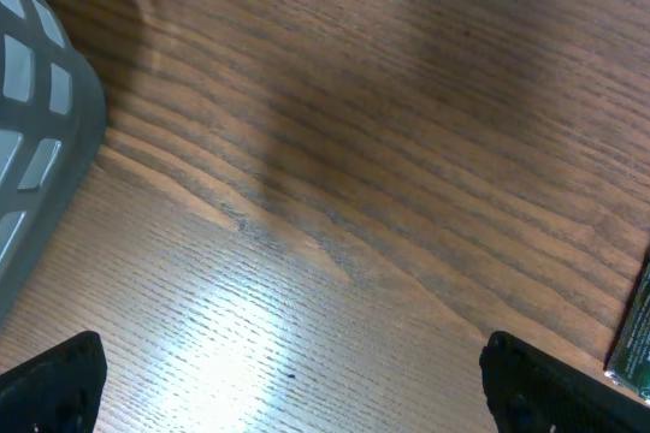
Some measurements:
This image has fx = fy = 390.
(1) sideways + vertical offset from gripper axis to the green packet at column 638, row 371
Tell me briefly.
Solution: You'd move 15.4cm to the right and 6.4cm down.
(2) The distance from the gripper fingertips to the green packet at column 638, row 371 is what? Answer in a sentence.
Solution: Right now, the green packet at column 638, row 371 is 17.5cm from the gripper tips.
